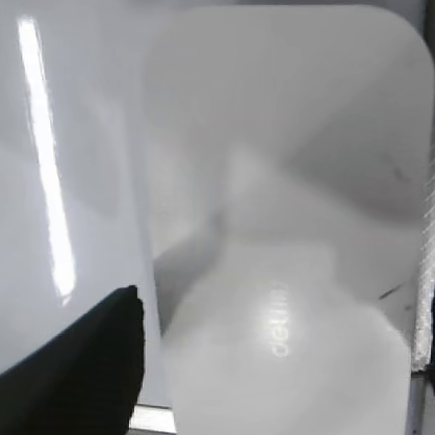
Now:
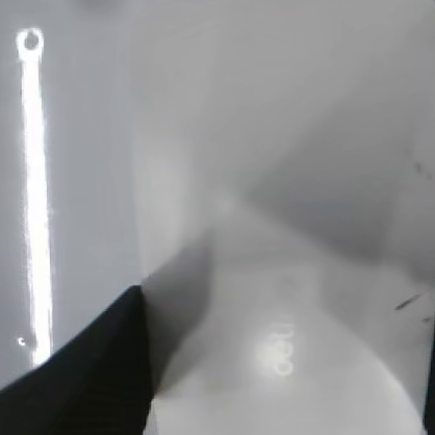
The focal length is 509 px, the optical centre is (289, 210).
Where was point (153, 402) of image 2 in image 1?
on the gripper
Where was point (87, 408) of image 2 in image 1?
on the gripper
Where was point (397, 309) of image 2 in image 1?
moved
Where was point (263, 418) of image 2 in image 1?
out of view
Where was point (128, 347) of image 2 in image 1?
on the gripper
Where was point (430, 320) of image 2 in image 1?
on the gripper
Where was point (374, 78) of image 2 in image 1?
out of view
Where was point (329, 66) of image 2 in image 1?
out of view
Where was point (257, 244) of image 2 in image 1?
out of view
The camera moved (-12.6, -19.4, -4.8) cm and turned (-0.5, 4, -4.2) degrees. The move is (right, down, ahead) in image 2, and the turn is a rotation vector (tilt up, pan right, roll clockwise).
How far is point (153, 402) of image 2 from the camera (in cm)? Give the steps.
Match in image 1: it moves with the camera, so can't triangulate
Depth ≈ 11.6 cm
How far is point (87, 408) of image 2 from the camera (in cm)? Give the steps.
Match in image 1: it moves with the camera, so can't triangulate
Depth ≈ 7.9 cm
